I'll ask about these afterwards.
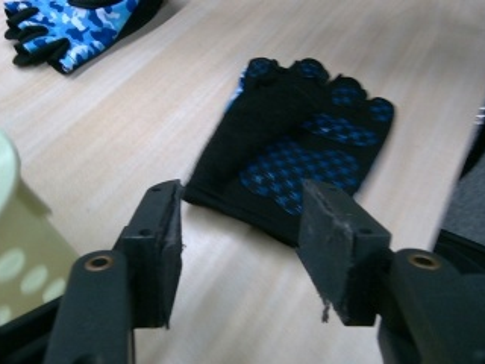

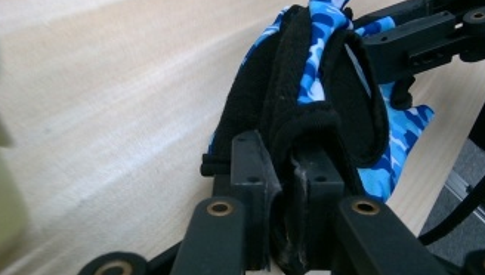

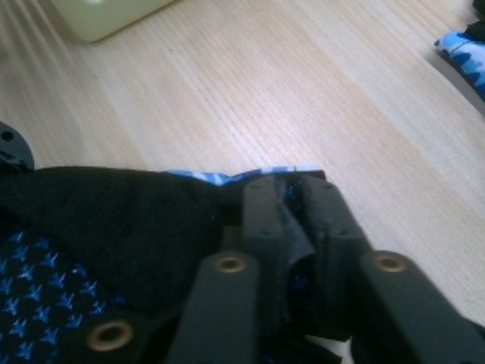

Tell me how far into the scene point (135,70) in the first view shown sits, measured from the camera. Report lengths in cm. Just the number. 21.1
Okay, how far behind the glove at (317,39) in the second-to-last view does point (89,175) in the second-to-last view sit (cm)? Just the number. 2.2
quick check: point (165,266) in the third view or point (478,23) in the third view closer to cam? point (165,266) in the third view
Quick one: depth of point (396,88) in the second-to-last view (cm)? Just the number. 15.5
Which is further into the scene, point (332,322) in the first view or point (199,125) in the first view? point (199,125) in the first view
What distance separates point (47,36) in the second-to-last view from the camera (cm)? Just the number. 14.1
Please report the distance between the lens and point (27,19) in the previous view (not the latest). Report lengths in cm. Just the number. 14.1
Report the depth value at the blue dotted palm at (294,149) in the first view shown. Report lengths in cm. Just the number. 16.8
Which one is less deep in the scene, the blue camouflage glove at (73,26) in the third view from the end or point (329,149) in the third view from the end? point (329,149) in the third view from the end
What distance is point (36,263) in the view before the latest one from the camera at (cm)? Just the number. 10.1
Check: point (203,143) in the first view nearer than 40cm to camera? yes
